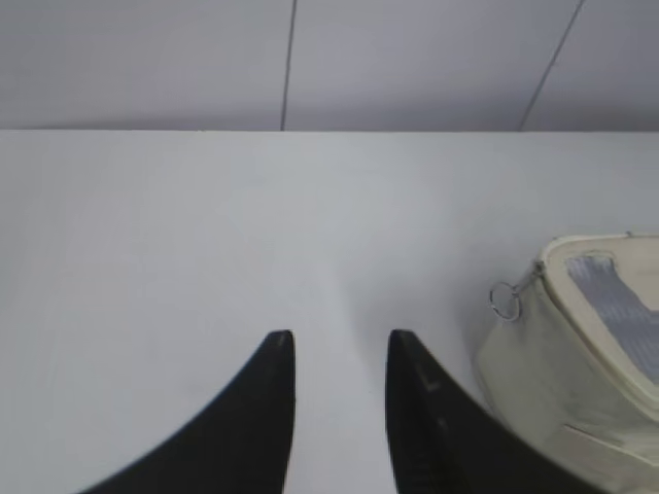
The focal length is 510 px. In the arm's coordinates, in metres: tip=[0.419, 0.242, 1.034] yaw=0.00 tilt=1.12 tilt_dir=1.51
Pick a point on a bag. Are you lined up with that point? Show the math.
Bag: at (578, 371)
Spot straight below the gripper: below the image
Gap right in the image ≈ 0.170 m
Gap up in the image ≈ 0.096 m
Image right, in the arm's axes = (cos(yaw), sin(yaw)) = (cos(0.00), sin(0.00)) = (1.000, 0.000)
Image up, in the arm's axes = (-sin(yaw), cos(yaw)) = (0.000, 1.000)
Move = gap right × image right + gap up × image up = 0.170 × (1.000, 0.000) + 0.096 × (0.000, 1.000) = (0.170, 0.096) m
New position = tip + move = (0.419, 0.242) + (0.170, 0.096) = (0.589, 0.338) m
Length of the move = √(0.170² + 0.096²) = 0.195 m
Lined up (within 0.02 m)? 0.195 ≥ 0.02, so no
